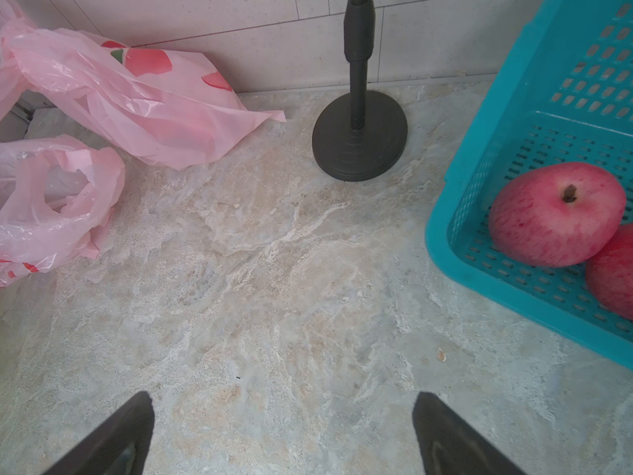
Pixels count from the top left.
Question: Check whether the distance from the camera to the pink bag at (144, 103) is below 450 mm.
Answer: Yep.

Question: Distance of the spot at (495, 356) from camera < 200 mm?
Answer: Nope.

Question: How much distance separates the camera from the spot at (552, 240) in millimetres? Answer in a sentence.
Answer: The camera is separated from the spot at (552, 240) by 232 mm.

Question: What depth would a depth sensor at the camera report for the spot at (458, 192) in millimetres? Answer in a sentence.
Answer: The range from the camera to the spot at (458, 192) is 209 mm.

Question: What depth does the camera see the spot at (434, 360) at in millimetres? Answer in a sentence.
Answer: From where the picture was taken, the spot at (434, 360) is about 275 mm away.

Question: camera to the spot at (594, 358) distance pls
(Unit: millimetres) Answer in a sentence.
Answer: In camera coordinates, the spot at (594, 358) has a depth of 259 mm.

